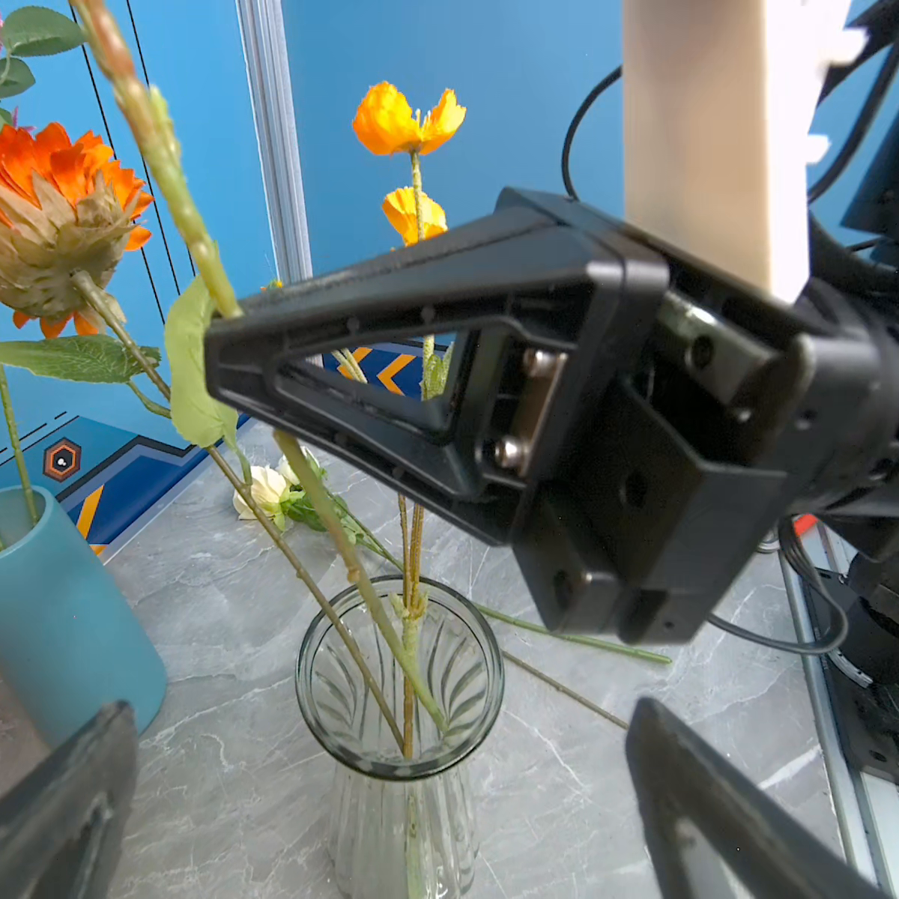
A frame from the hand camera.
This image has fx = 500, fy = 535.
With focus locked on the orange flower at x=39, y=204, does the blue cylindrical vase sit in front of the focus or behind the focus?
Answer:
behind the focus
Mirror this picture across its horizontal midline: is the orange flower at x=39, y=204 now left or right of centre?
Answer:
left
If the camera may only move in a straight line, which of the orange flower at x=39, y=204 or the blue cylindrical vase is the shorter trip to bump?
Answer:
the orange flower
